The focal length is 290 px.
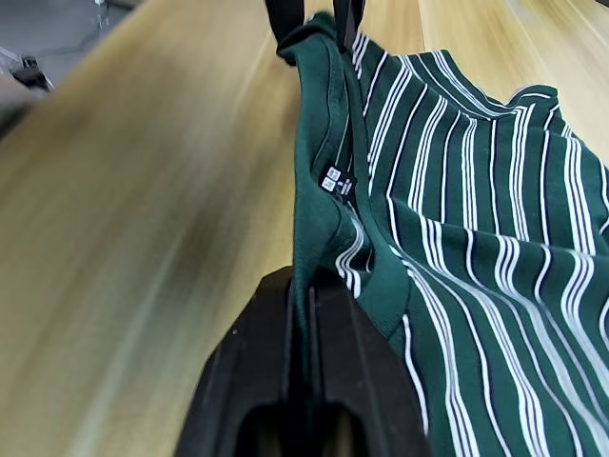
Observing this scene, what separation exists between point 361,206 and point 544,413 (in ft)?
0.388

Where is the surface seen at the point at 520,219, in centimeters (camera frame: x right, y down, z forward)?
(14.0, -1.7, 18.7)

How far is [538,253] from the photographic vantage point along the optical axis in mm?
155

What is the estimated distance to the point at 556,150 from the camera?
0.221 meters

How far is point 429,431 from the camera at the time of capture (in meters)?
0.105

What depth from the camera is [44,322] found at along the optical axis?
0.104 meters

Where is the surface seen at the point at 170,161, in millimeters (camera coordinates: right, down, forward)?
(-72, -46, 158)

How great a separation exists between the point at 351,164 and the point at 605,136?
317 millimetres

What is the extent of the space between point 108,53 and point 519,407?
0.290 m

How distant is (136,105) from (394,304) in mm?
178

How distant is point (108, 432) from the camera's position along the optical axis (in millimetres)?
93

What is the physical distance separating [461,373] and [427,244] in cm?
6.3

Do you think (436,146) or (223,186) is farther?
(436,146)

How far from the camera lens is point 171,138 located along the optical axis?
16.6 cm

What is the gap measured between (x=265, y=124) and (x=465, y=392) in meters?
0.178

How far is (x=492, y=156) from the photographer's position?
0.208 metres

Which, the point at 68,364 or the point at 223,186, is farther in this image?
the point at 223,186

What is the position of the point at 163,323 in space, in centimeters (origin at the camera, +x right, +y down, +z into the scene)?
(-5.6, 3.0, 11.5)

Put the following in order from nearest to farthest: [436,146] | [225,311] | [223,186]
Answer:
[225,311]
[223,186]
[436,146]

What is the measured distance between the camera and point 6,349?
0.097m

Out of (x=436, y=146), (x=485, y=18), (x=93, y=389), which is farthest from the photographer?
(x=485, y=18)

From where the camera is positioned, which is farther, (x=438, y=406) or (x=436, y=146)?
(x=436, y=146)

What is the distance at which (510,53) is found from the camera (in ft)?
1.124
